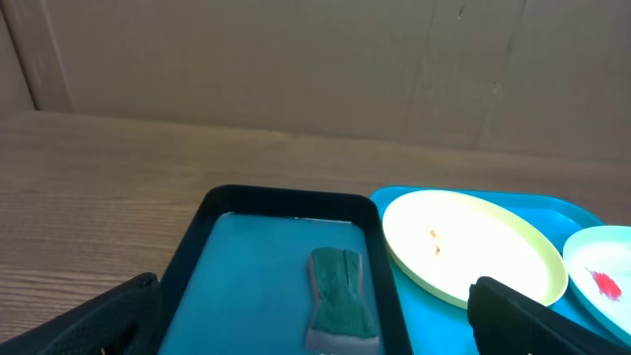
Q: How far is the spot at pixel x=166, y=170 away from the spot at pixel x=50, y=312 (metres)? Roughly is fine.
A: They're about 0.24 metres apart.
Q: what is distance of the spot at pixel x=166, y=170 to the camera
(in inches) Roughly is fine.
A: Depth: 18 inches.
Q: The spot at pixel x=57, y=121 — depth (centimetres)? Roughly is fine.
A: Around 57 centimetres.
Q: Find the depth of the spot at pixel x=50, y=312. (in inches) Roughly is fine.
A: 10 inches.
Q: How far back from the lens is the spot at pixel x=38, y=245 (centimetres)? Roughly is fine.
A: Looks like 32 centimetres.
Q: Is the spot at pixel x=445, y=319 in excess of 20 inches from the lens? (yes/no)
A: No
